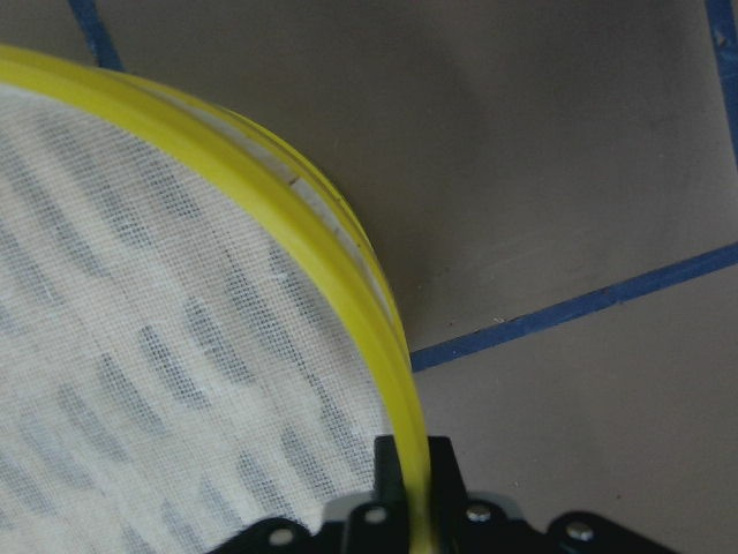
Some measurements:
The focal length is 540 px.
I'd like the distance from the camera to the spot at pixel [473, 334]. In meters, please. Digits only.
0.255

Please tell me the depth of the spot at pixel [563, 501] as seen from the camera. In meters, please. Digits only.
0.281

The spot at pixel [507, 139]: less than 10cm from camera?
No.

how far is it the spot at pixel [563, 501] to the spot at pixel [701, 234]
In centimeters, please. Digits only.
15.0

